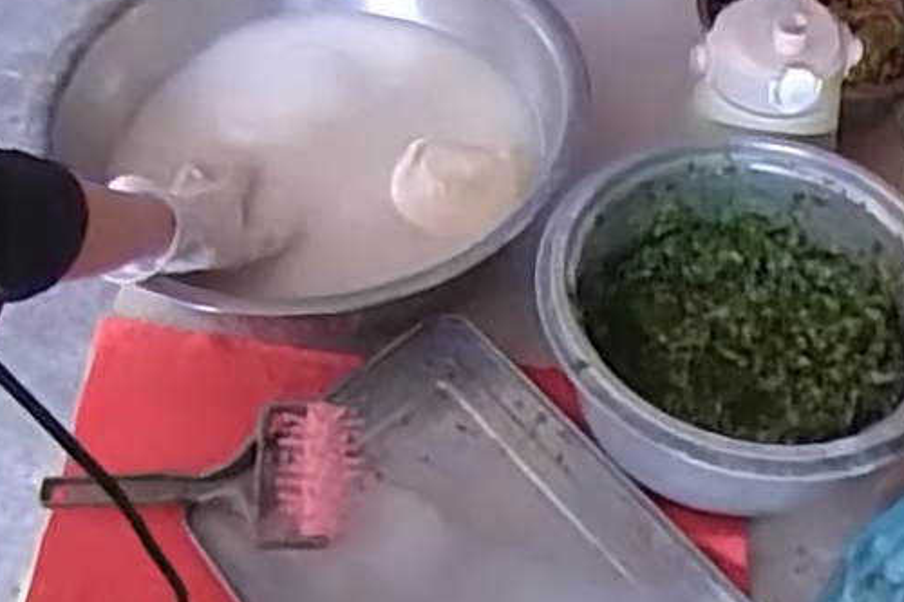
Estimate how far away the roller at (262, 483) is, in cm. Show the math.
Endpoints: (44, 479), (360, 477)
Real size ≈ 19.8 cm
Size in the image = √((360 - 44)² + (479 - 477)²) = 316 px
Focal length ≈ 1150 px
Depth = focal length × real size / size in the image = 1150 × 19.8 / 316 = 72.1 cm
